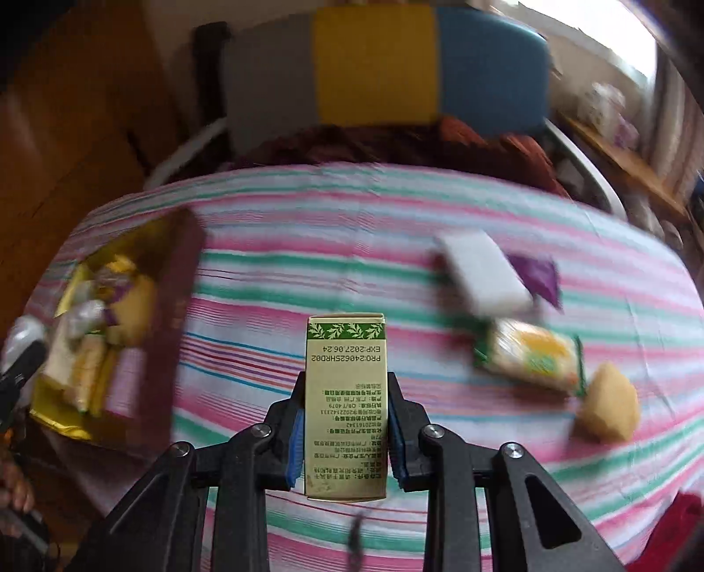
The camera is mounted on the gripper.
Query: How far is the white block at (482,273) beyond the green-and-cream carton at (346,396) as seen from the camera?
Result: 11.7 cm.
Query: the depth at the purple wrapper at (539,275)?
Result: 20.8 cm.
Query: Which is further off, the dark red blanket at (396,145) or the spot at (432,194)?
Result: The dark red blanket at (396,145).
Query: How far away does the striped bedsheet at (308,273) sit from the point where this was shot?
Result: 25.9 cm.
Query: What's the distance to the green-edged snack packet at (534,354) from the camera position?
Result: 17.5 cm.
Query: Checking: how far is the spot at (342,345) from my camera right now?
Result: 10.3 cm.
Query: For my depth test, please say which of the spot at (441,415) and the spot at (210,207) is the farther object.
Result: The spot at (210,207).
